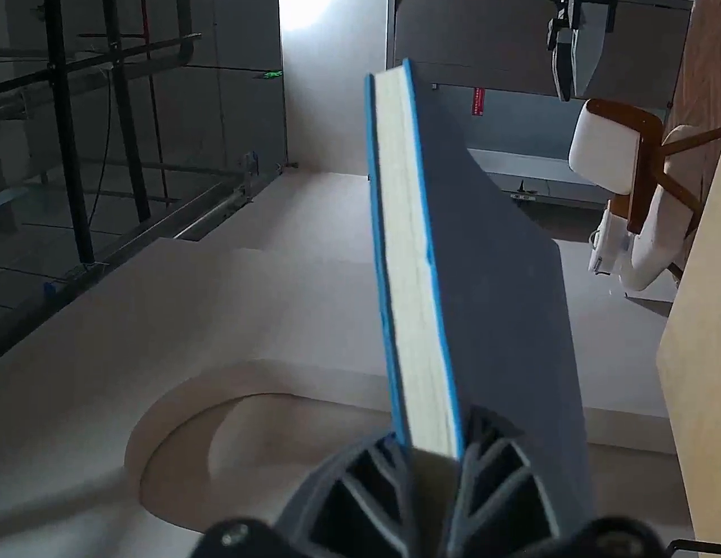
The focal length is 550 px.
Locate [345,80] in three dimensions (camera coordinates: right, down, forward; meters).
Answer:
(-0.141, -1.553, 4.263)

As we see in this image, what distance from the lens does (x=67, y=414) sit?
197.8 cm

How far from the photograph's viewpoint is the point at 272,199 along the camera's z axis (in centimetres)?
423.5

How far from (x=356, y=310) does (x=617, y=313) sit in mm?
1220

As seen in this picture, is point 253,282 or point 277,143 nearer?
point 253,282

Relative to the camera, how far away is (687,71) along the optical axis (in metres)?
3.21

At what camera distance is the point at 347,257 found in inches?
134.49

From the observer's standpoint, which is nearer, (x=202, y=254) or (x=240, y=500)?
(x=240, y=500)

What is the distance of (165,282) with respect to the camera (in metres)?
2.79

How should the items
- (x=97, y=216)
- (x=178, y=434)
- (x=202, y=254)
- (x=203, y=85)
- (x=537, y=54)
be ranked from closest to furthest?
(x=178, y=434)
(x=202, y=254)
(x=537, y=54)
(x=97, y=216)
(x=203, y=85)

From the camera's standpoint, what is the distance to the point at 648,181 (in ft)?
7.26

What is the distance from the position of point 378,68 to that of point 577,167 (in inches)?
79.60

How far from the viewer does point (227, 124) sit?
5960 millimetres

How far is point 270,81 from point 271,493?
467.2cm

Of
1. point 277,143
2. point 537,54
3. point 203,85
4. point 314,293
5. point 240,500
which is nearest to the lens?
point 240,500

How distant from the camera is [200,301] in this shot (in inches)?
103.52

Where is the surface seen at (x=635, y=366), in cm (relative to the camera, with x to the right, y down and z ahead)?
(110.5, 36.2, 208.1)

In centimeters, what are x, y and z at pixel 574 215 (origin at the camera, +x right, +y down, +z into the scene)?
(147.9, -44.9, 365.4)

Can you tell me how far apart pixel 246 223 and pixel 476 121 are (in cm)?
318.0

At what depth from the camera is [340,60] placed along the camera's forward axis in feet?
13.76

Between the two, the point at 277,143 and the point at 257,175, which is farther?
the point at 277,143

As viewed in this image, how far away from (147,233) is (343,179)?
178.4cm

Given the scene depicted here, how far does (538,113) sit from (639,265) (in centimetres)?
373.0
